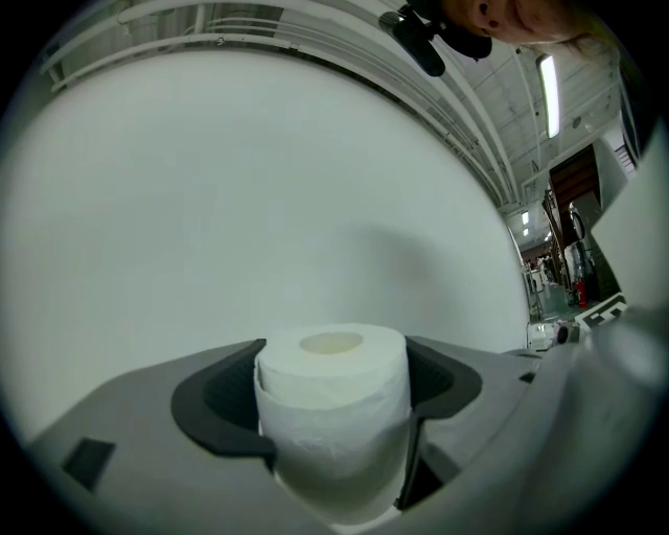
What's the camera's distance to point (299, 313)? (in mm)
~167 millimeters
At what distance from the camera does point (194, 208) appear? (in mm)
~151 millimeters
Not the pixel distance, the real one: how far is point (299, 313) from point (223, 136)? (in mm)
~323 millimeters
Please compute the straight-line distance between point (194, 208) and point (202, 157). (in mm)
~101 millimeters
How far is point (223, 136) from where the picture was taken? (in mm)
~194 millimeters
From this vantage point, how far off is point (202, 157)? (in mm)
~169 millimeters
